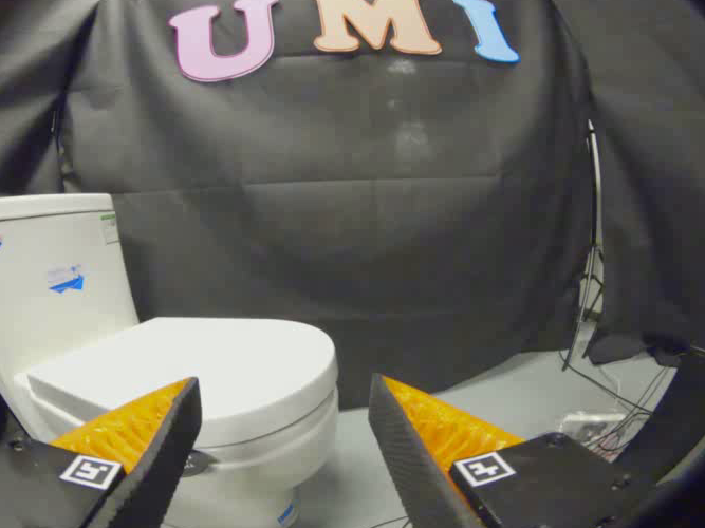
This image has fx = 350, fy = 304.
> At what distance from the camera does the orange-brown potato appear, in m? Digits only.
not found
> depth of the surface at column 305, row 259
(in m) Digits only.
0.840
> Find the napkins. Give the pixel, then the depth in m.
napkins not found
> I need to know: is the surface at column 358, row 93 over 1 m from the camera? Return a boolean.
false
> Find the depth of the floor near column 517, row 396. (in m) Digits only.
0.938
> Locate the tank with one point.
column 41, row 280
